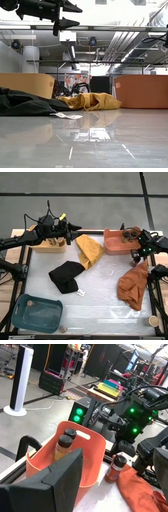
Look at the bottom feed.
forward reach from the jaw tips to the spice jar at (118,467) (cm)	36.3
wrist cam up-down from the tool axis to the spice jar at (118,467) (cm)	down: 25.7
